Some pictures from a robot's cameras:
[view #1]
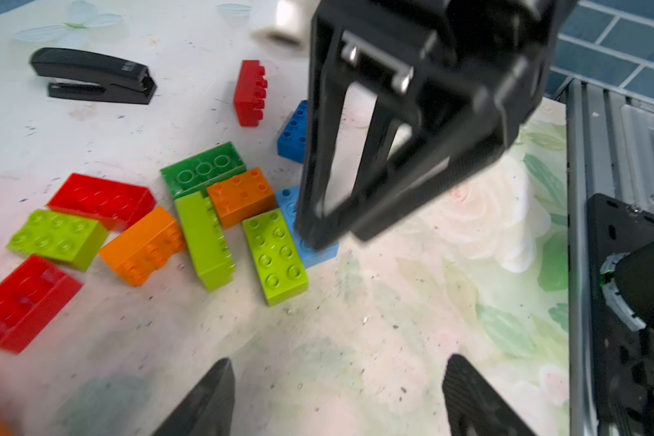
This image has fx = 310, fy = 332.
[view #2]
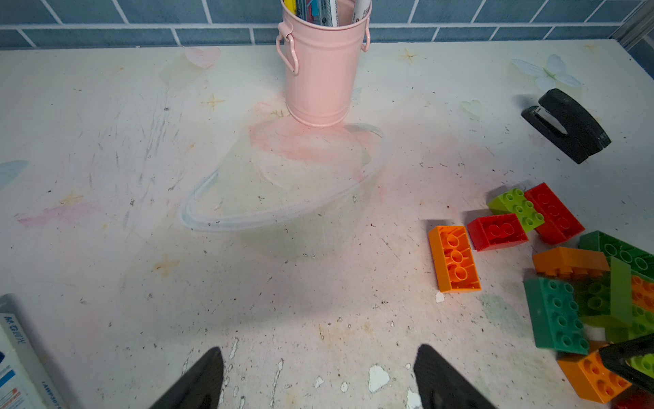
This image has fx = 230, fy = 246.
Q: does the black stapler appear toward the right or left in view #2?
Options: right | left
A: right
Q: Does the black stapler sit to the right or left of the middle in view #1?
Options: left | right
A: left
